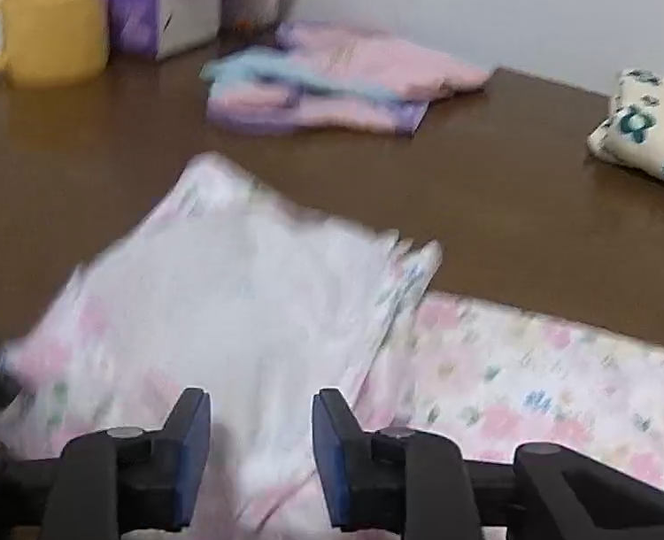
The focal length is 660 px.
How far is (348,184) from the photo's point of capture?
39.3cm

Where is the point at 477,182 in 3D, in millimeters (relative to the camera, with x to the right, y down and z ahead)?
(93, -55, 412)

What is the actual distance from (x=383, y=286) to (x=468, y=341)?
0.139 ft

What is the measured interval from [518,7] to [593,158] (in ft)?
0.830

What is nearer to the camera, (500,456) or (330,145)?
(500,456)

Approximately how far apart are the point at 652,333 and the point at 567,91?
38.3 cm

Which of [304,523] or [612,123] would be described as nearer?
[304,523]

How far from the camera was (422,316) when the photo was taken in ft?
0.853

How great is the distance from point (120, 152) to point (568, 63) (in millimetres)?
476

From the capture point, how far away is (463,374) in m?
0.242

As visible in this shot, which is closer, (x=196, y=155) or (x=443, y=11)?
(x=196, y=155)

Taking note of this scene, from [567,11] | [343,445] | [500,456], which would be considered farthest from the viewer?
[567,11]

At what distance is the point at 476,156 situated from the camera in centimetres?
44.8

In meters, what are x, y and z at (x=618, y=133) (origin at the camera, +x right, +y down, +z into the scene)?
(0.208, -0.096, 0.440)

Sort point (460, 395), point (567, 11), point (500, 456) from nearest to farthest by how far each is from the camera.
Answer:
1. point (500, 456)
2. point (460, 395)
3. point (567, 11)

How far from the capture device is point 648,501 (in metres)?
0.074

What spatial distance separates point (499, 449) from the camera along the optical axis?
0.704ft

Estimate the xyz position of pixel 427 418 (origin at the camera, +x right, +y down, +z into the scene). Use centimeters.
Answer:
(3.4, 5.2, 22.6)

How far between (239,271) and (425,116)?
0.315m

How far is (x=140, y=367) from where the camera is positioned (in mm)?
190

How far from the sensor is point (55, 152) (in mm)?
396

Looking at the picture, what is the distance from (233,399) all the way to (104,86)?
0.392m

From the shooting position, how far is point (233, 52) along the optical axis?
1.975ft
